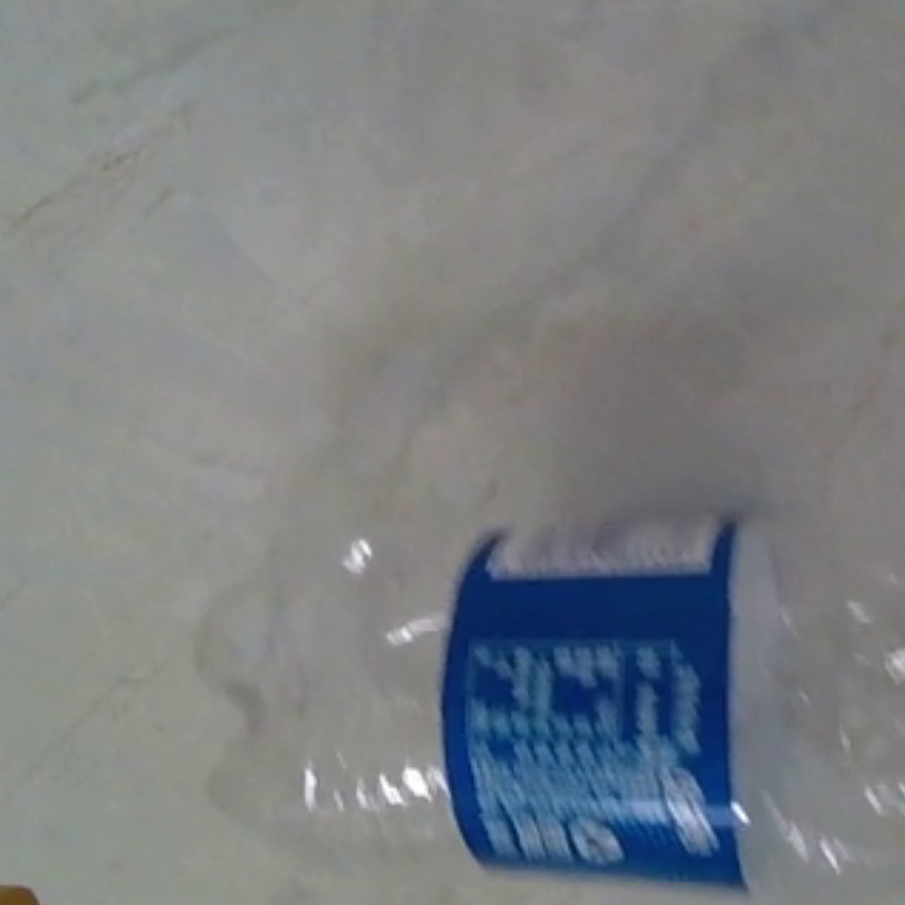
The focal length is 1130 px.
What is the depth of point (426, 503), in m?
0.223
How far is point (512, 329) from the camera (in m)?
0.214
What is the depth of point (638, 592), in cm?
15.7
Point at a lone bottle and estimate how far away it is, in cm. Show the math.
Pixel: (689, 732)
Endpoints: (734, 885), (754, 523)
Size in pixels = √((754 - 734)² + (885 - 523)²) = 363 px
True size ≈ 5.1 cm
Depth = focal length · true size / size in pixels = 1130 · 5.1 / 363 = 15.9 cm
